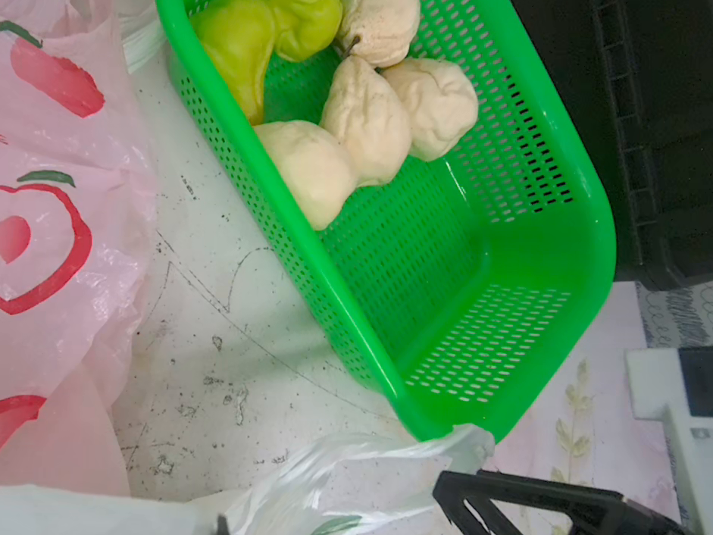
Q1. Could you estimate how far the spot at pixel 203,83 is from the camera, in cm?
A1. approximately 27.8 cm

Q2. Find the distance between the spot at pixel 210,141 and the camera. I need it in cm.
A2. approximately 35.9 cm

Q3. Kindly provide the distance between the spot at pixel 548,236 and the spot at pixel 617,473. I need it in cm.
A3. approximately 27.8 cm

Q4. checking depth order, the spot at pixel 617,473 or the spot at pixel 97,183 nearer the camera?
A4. the spot at pixel 97,183

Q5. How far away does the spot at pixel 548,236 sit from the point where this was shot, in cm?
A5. approximately 50.1 cm

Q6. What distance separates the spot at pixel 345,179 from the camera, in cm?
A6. approximately 35.8 cm

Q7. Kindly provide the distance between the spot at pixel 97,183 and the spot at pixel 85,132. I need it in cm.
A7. approximately 2.5 cm

